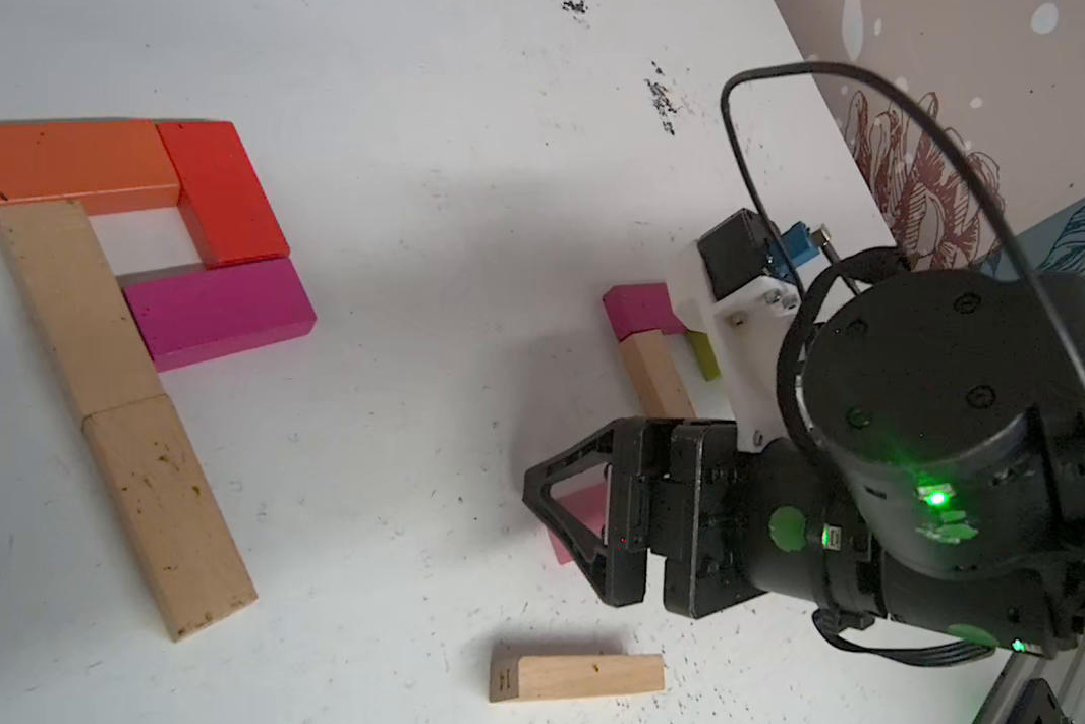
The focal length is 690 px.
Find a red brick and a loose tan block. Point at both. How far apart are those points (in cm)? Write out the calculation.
Red brick: pixel (222, 191), depth ≈ 27.9 cm
Loose tan block: pixel (577, 674), depth ≈ 28.7 cm
Difference across the image ≈ 23.6 cm
Depth difference = 28.7 − 27.9 = 0.8 cm
Total distance = √(difference across the image² + depth difference²) = √(23.6² + 0.8²) = 23.6 cm
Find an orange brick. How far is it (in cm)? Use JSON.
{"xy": [66, 163], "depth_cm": 24.8}
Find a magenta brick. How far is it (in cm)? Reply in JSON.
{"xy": [217, 310], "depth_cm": 26.1}
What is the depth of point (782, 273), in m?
0.280
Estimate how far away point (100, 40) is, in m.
0.287
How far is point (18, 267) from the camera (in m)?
0.228
